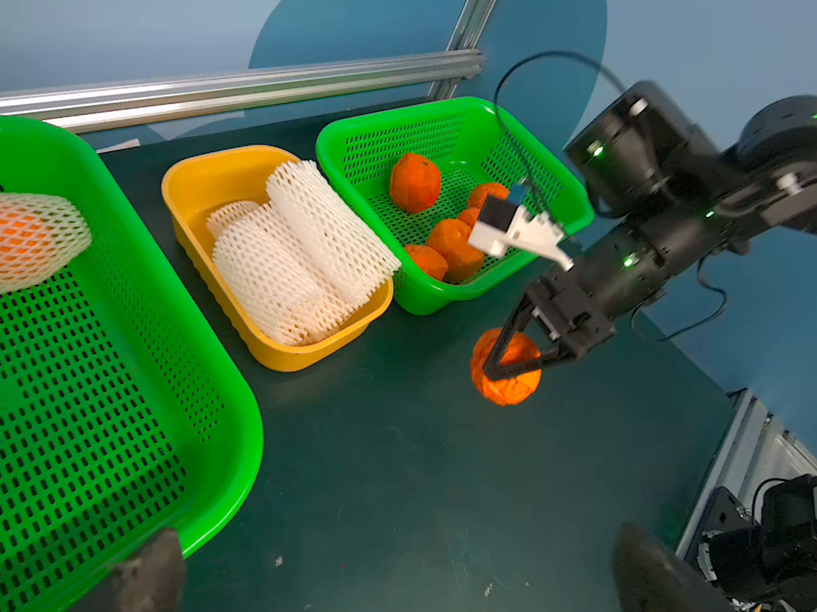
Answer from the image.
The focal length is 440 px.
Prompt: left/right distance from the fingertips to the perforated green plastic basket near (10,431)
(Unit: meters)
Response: Roughly 0.289 meters left for the perforated green plastic basket near (10,431).

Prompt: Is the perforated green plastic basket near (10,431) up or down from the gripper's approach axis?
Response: To aim directly at the perforated green plastic basket near (10,431), the end effector must shift, in its own frame, down.

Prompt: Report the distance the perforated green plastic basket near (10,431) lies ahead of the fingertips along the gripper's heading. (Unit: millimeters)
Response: Roughly 177 millimeters.

